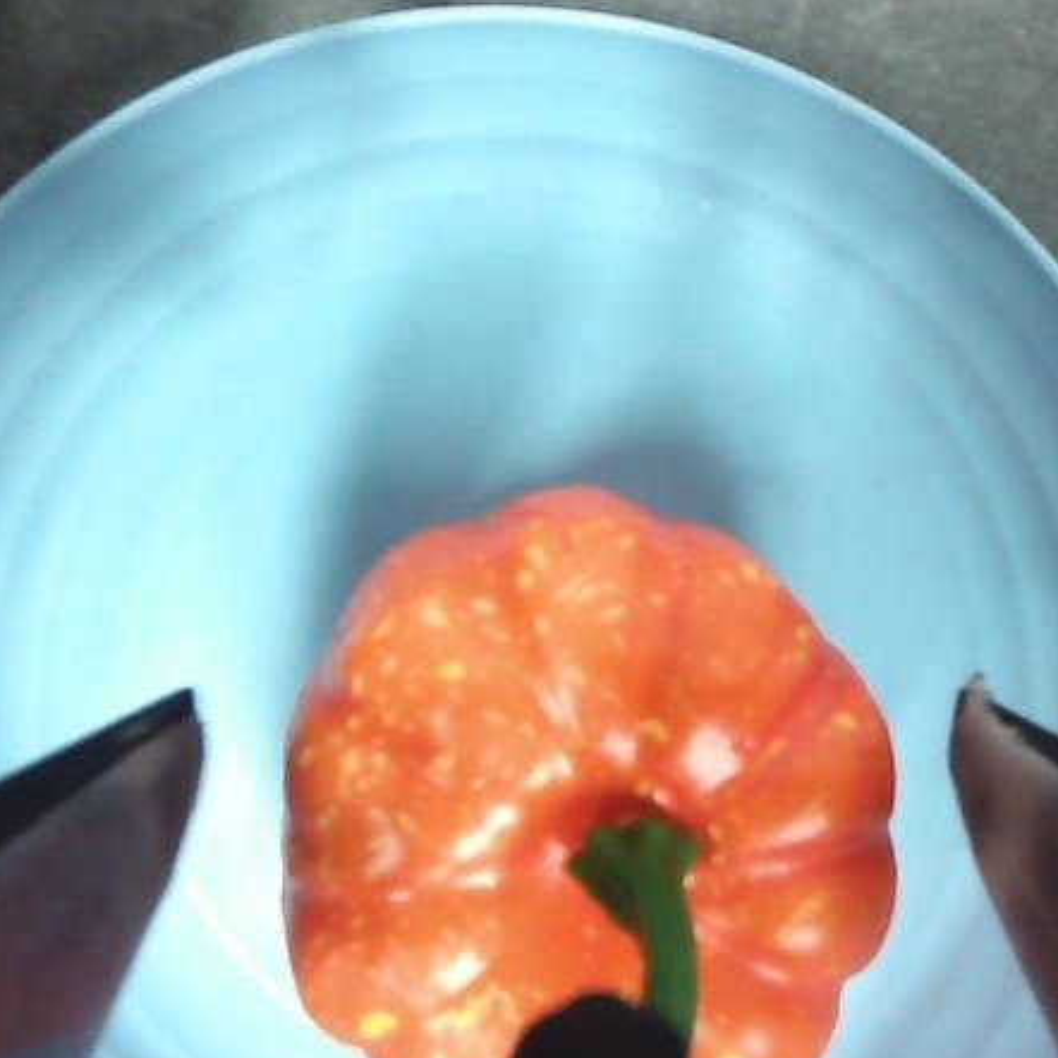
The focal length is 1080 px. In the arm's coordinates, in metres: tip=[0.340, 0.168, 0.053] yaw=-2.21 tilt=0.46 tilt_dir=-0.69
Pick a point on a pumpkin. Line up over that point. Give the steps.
Pumpkin: pixel (587, 788)
Going straight down, the gripper lands at: (581, 717)
Gap right in the picture ≈ 0.000 m
Gap up in the picture ≈ -0.005 m
Picture right, in the arm's axes = (cos(yaw), sin(yaw)) = (cos(-2.21), sin(-2.21)) = (-0.597, -0.803)
Picture up, in the arm's axes = (-sin(yaw), cos(yaw)) = (0.803, -0.597)
Move = gap right * picture right + gap up * picture up = 0.000 * (-0.597, -0.803) + (-0.005) * (0.803, -0.597) = (-0.004, 0.003) m
New position = tip + move = (0.340, 0.168) + (-0.004, 0.003) = (0.336, 0.171) m
Distance to move = sqrt((-0.004)^2 + 0.003^2) = 0.005 m
Lined up to begin with (within 0.02 m)? 0.005 < 0.02, so yes
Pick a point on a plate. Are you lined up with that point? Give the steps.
Plate: pixel (518, 300)
Going straight down, the gripper lands at: (581, 717)
Gap right in the picture ≈ -0.011 m
Gap up in the picture ≈ 0.063 m
Picture right, in the arm's axes = (cos(yaw), sin(yaw)) = (cos(-2.21), sin(-2.21)) = (-0.597, -0.803)
Picture up, in the arm's axes = (-sin(yaw), cos(yaw)) = (0.803, -0.597)
Move = gap right * picture right + gap up * picture up = -0.011 * (-0.597, -0.803) + 0.063 * (0.803, -0.597) = (0.057, -0.029) m
New position = tip + move = (0.340, 0.168) + (0.057, -0.029) = (0.397, 0.139) m
Distance to move = sqrt(0.057^2 + (-0.029)^2) = 0.064 m
Lined up (within 0.02 m)? 0.064 >= 0.02, so no
